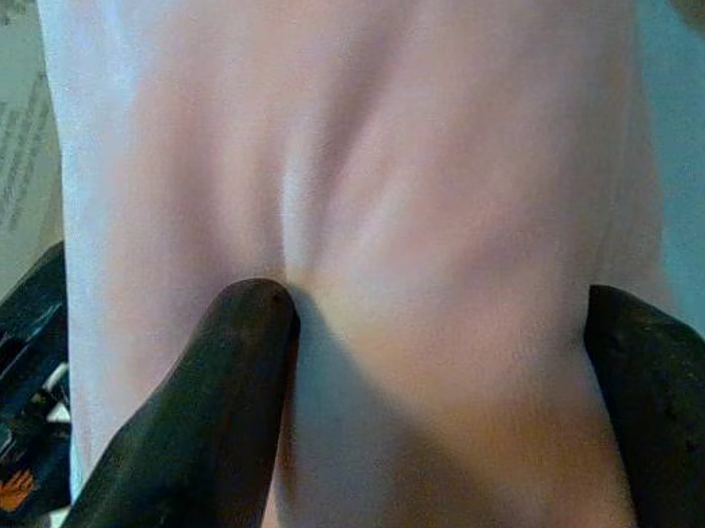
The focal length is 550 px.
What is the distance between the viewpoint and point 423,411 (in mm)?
82

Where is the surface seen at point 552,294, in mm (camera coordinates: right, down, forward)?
(30, 5, 82)

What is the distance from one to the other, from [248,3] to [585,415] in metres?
0.086

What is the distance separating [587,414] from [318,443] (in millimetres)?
41

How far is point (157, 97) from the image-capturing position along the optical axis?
3.86 inches

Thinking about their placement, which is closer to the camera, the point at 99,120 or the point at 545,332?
the point at 545,332

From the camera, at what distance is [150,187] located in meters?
0.100

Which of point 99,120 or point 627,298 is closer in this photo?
point 627,298

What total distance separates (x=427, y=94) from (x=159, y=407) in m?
0.059

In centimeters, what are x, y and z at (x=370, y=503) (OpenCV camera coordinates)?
(0.3, 3.6, 8.2)

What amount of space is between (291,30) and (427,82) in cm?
2.4

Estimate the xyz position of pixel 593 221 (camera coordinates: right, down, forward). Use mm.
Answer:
(39, -7, 87)

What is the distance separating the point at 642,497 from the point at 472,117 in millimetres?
60

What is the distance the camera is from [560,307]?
82 mm

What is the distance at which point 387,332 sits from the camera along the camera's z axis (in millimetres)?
84

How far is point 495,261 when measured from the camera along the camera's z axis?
0.266 ft

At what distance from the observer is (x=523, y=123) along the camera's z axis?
8.2 centimetres

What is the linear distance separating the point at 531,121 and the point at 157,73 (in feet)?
0.214

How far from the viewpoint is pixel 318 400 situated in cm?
8.6

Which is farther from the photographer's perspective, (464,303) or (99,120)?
(99,120)

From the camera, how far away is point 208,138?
97 mm
